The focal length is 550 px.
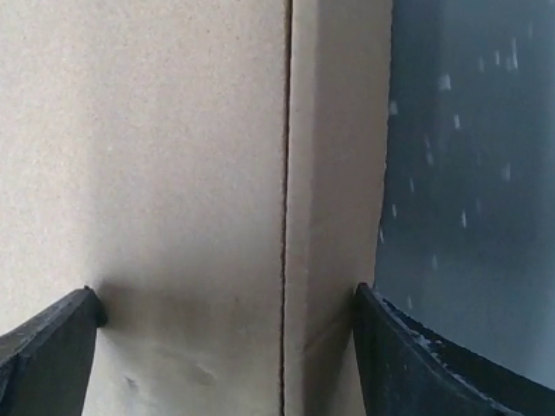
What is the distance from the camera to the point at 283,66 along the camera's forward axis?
0.368ft

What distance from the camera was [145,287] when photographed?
5.32 inches

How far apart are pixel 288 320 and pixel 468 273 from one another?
0.065 metres

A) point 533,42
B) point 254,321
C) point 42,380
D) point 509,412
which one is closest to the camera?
point 509,412

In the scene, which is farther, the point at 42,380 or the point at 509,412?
the point at 42,380

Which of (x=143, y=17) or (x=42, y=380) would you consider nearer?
(x=42, y=380)

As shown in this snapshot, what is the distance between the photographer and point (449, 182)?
0.517 feet

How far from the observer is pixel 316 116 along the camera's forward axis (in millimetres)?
114

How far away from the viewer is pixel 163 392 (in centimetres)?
13.6

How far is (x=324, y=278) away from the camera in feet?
0.410

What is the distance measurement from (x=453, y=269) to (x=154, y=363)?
87 mm

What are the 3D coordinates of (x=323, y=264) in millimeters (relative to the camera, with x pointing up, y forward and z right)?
(-13, 124, 10)

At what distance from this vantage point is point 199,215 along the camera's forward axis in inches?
4.92

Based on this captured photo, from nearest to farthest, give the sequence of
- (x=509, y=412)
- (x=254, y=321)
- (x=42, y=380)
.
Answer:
(x=509, y=412)
(x=42, y=380)
(x=254, y=321)

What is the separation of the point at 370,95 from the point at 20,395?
4.25 inches

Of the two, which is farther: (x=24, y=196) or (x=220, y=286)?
(x=24, y=196)

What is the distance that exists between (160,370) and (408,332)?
6.2cm

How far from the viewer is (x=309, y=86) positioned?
0.113 m

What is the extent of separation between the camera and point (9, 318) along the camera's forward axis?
0.162 metres

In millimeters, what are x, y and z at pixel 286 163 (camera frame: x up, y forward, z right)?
(9, 115, 2)

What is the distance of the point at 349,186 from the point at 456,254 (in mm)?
44

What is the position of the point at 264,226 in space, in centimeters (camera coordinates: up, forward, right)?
(-0.4, 11.8, -0.3)

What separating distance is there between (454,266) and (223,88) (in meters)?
0.085
